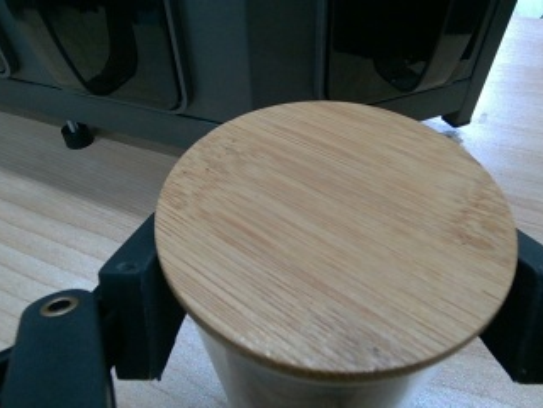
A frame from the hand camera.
the round wooden lid at (338, 232) aperture needed (cm) ... 5.3
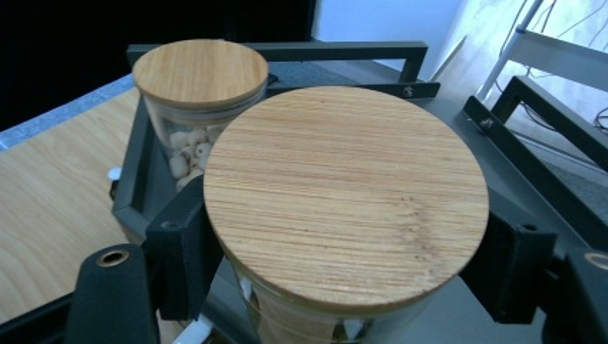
the wooden lid at (347, 189) aperture needed (cm) ... 5.4
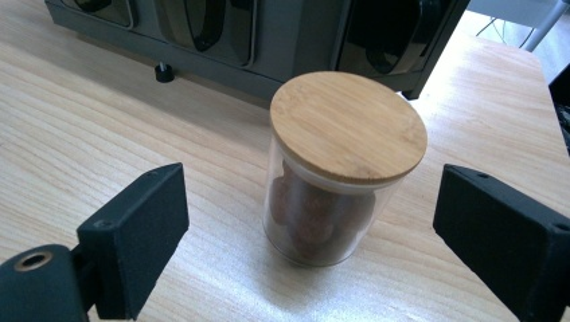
the wooden-lidded jar at (348, 142) aperture needed (cm) ... 6.0
